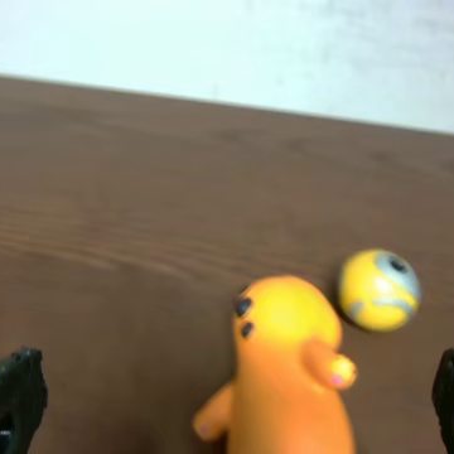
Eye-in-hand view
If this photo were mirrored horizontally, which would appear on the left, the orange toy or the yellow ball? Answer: The yellow ball.
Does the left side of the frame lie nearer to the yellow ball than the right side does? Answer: No.
